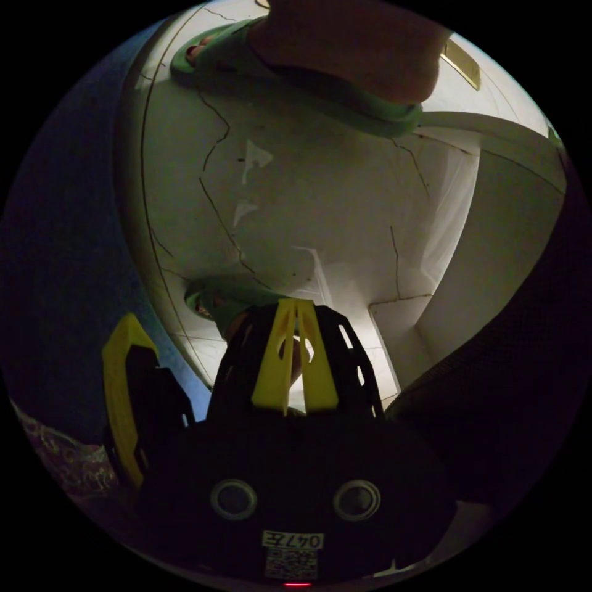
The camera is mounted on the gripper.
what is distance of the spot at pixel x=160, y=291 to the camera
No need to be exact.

It's roughly 29 cm from the lens.

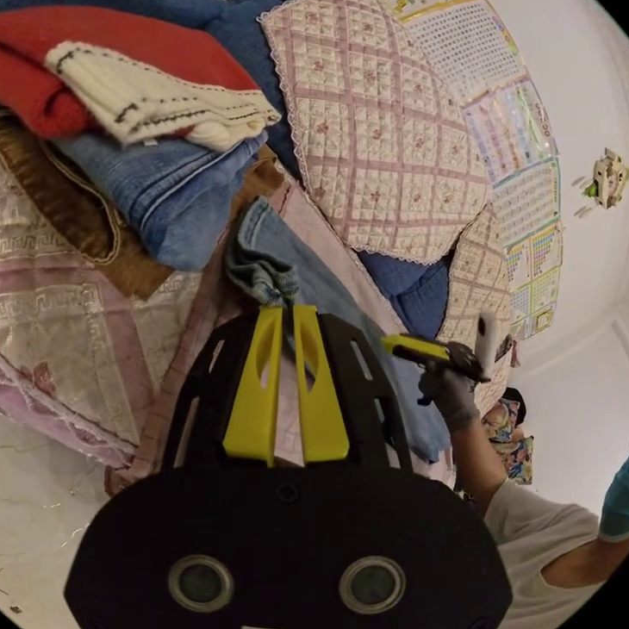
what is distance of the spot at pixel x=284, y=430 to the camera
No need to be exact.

It's roughly 26 cm from the lens.

